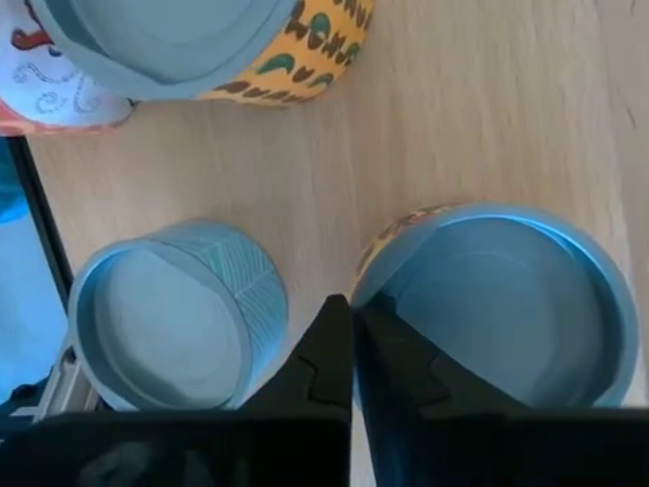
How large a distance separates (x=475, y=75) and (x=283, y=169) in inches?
2.56

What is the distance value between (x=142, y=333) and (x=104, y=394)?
0.080 feet

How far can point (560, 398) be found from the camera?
10.4cm

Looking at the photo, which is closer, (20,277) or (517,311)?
(517,311)

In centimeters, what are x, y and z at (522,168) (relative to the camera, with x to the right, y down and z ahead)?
(5.6, -2.1, 12.5)

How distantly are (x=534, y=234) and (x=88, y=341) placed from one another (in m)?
0.137

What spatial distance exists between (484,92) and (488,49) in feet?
0.037

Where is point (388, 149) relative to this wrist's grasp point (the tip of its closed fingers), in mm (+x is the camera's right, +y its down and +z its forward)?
(10, -47, 26)

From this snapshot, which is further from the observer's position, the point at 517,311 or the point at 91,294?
the point at 91,294

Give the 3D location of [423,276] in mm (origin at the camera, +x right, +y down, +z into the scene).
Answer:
(24, 8, 106)

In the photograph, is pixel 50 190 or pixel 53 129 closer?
pixel 53 129

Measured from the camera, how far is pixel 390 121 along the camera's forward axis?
5.24 inches

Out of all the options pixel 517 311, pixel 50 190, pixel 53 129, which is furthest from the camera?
pixel 50 190

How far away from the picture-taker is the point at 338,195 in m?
0.143

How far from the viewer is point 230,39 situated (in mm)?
83

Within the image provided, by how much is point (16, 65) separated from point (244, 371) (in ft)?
0.325

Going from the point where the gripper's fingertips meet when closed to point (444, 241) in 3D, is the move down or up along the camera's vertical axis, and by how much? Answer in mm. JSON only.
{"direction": "up", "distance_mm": 19}

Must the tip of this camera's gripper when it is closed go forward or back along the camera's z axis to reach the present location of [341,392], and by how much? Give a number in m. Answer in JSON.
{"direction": "back", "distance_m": 0.049}

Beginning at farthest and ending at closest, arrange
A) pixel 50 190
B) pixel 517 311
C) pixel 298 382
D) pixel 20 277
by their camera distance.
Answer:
pixel 20 277 → pixel 50 190 → pixel 517 311 → pixel 298 382

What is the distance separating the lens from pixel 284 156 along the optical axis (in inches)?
5.73

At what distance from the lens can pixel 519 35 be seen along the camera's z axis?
4.63 inches

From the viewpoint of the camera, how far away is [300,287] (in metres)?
0.156

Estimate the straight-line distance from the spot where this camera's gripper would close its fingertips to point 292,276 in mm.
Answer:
51

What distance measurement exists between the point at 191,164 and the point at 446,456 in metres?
0.131

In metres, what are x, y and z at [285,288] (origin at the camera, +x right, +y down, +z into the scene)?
(-0.014, 0.016, 0.157)

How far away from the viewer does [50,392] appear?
22.0cm

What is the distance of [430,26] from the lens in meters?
0.123
